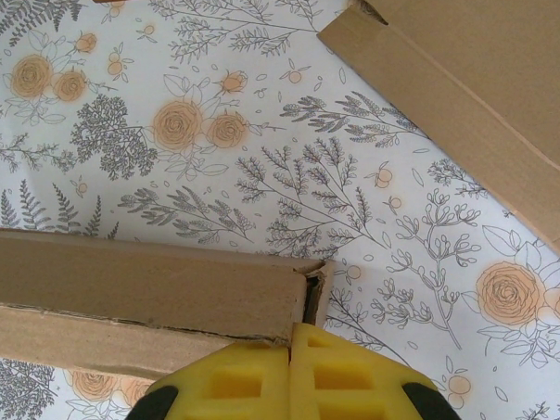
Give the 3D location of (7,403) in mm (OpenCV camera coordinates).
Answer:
(-206, 147, 277)

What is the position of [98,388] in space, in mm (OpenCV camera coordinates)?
(-133, 131, 265)

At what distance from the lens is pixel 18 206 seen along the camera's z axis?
298 mm

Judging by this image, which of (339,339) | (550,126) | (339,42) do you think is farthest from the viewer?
(339,42)

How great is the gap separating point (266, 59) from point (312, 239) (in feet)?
0.47

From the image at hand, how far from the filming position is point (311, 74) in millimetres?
268

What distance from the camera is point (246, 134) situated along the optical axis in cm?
27.1

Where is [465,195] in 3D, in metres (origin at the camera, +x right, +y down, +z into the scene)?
(0.124, -0.010, 0.238)

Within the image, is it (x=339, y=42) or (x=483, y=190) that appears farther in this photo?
(x=339, y=42)

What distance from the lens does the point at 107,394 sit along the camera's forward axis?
264mm

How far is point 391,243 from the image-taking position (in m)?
0.24

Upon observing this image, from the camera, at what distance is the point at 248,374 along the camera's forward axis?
7.2cm

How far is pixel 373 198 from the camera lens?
248 millimetres

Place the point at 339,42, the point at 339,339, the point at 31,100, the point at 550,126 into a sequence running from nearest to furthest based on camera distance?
the point at 339,339, the point at 550,126, the point at 339,42, the point at 31,100

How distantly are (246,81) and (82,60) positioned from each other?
0.15 meters

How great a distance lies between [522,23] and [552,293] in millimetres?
176

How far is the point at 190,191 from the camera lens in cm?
27.3

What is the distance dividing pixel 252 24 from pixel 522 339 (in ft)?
0.95

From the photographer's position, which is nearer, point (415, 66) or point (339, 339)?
point (339, 339)

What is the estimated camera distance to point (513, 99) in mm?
228

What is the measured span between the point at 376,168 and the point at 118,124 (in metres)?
0.21

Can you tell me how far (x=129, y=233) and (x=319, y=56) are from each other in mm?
197

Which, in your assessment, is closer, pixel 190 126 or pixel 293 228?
pixel 293 228
